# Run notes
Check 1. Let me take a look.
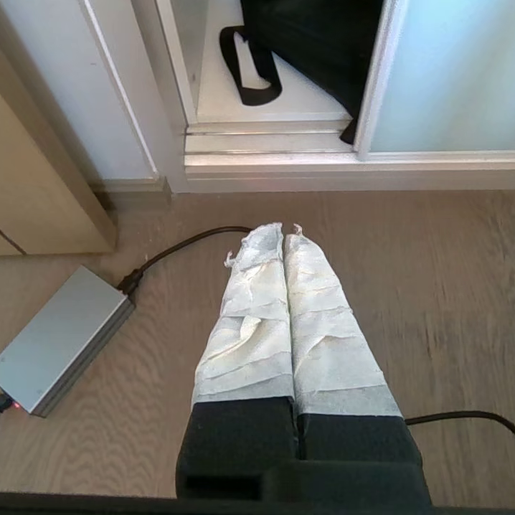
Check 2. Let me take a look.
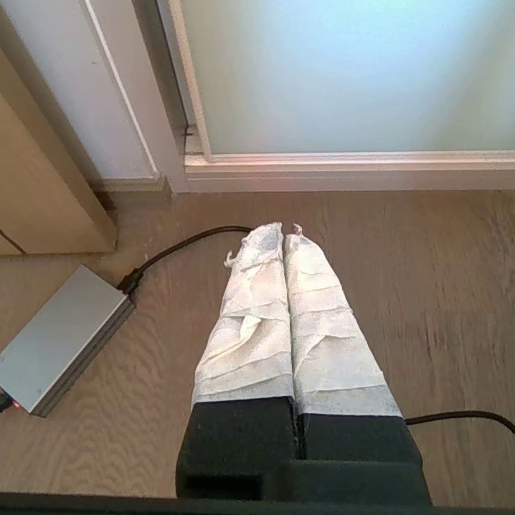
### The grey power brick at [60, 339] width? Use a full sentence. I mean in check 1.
The breadth of the grey power brick at [60, 339] is about 11.5 centimetres.

